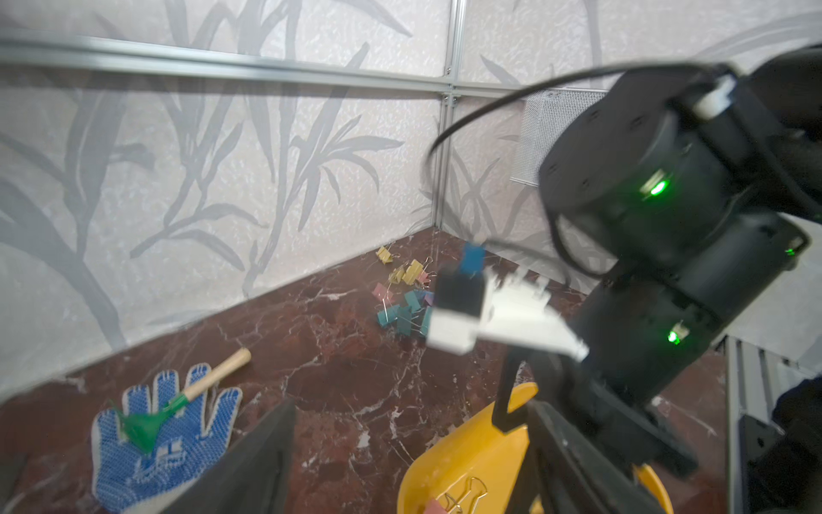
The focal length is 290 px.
**Looking at this frame, how far are the fingertips from the glove? (in inches) Format: JSON**
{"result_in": 15.6}

